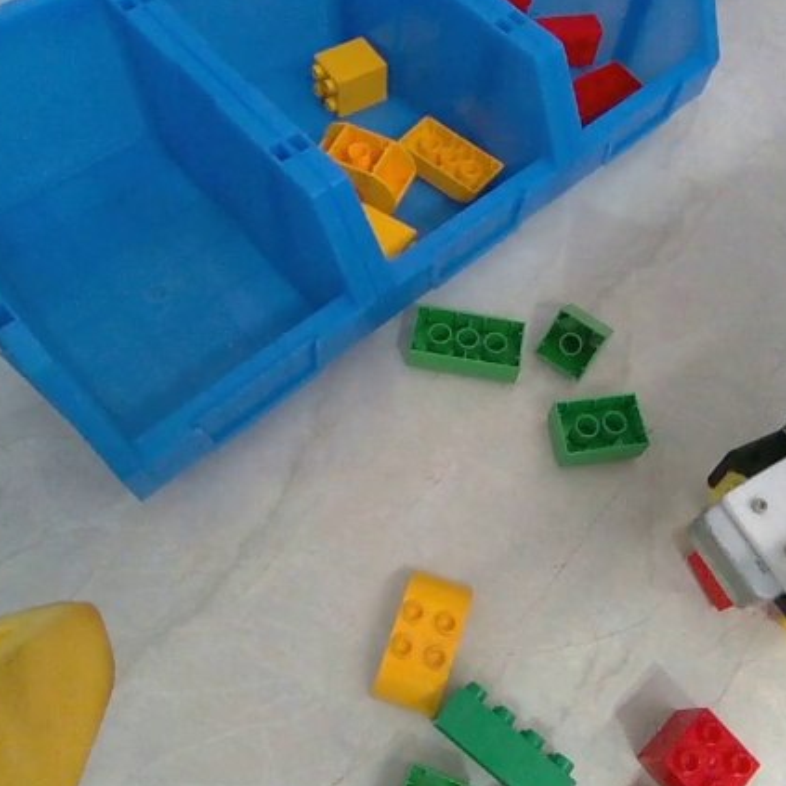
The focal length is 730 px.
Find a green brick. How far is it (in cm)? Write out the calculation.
Location: (537, 775)
Opposite edges: (489, 771), (524, 730)
Apparent span = √((524 − 489)² + (771 − 730)²) = 54 px
Actual span ≈ 2.2 cm
Distance from the camera = focal length × actual span ÷ apparent span = 730 × 2.2 ÷ 54 = 29.7 cm
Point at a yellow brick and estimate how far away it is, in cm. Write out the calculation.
Location: (430, 623)
Opposite edges: (403, 706), (444, 580)
Apparent span = √((444 − 403)² + (706 − 580)²) = 133 px
Actual span ≈ 5.9 cm
Distance from the camera = focal length × actual span ÷ apparent span = 730 × 5.9 ÷ 133 = 32.4 cm
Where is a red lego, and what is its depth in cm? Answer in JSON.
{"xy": [694, 757], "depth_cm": 31.3}
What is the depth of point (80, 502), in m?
0.375
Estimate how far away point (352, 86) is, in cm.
49.3
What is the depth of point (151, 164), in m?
0.473
